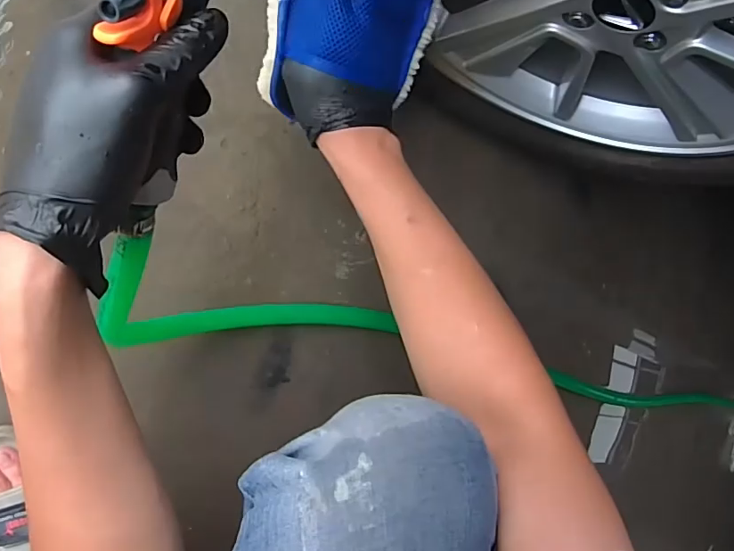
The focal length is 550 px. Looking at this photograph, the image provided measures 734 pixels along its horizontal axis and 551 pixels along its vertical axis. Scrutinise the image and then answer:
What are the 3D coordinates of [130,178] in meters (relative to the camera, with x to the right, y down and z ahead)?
(-0.093, -0.037, 0.200)

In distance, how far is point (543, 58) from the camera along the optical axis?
0.538 meters

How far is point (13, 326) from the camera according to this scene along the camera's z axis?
0.188 m

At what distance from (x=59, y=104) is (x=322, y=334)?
0.471m

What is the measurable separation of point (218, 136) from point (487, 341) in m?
0.351

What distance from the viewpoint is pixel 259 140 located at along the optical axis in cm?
56.5

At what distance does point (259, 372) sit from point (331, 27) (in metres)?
0.370

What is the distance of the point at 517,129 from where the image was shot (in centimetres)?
66.3

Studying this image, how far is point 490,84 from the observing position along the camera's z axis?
584mm

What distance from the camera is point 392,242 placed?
0.416 metres

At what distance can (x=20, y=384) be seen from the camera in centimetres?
19.9

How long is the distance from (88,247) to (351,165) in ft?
0.873

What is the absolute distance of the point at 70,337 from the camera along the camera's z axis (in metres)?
0.207

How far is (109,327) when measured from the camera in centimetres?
33.4

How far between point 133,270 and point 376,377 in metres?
0.416

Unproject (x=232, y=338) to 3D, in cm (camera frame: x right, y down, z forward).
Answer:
(-14.1, 6.9, 57.2)

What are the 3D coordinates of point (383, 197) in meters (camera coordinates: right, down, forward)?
(0.012, -0.059, 0.414)
